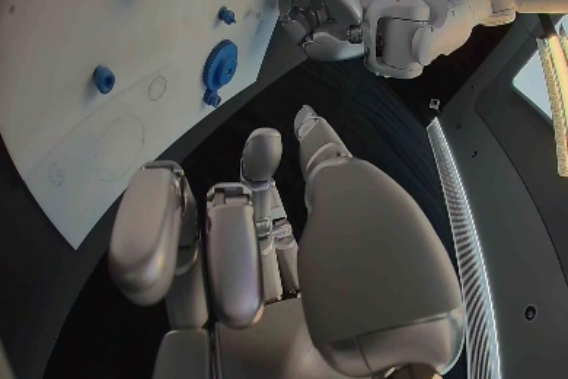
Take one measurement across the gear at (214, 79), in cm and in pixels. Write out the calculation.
Real size ≈ 7.7 cm
Edge pixels: (204, 100), (232, 42)
Size in the image = √((232 - 204)² + (100 - 42)²) = 64 px
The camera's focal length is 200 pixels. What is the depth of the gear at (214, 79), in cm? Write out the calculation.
Distance = focal length · real size / size in the image = 200 · 7.7 / 64 = 24.1 cm
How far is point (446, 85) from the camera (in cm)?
223.9
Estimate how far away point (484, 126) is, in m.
1.615
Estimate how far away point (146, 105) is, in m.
0.149
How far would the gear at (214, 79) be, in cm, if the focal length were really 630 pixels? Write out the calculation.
Distance = focal length · real size / size in the image = 630 · 7.7 / 64 = 75.8 cm
